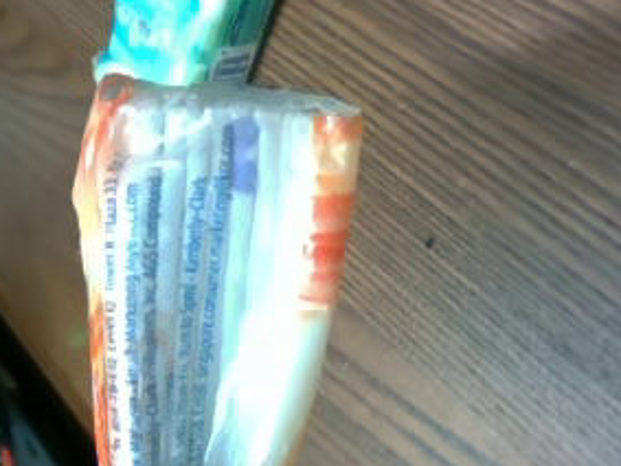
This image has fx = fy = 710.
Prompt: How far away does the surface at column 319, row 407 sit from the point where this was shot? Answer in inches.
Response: 9.9 inches

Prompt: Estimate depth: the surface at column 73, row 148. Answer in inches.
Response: 12.9 inches

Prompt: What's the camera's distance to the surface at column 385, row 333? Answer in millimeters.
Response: 224 millimeters

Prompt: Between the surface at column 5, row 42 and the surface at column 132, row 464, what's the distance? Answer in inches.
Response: 13.1 inches

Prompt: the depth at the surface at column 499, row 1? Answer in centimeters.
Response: 17.7 centimeters

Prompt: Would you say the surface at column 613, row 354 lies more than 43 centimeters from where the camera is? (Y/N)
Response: N

